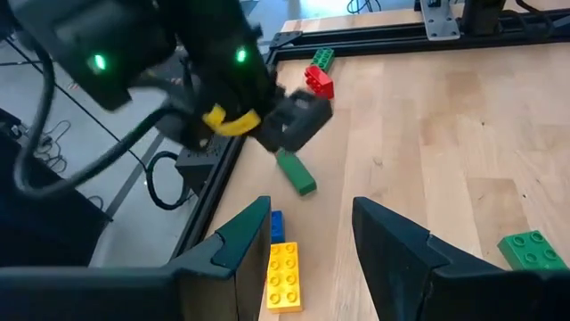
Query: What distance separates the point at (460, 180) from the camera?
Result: That's 33.4 cm.
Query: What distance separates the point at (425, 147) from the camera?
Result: That's 37.6 cm.
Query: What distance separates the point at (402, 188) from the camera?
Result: That's 34.2 cm.
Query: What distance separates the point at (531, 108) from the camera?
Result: That's 38.2 cm.
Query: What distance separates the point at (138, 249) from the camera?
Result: That's 135.8 cm.
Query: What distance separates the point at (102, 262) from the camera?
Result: That's 135.1 cm.
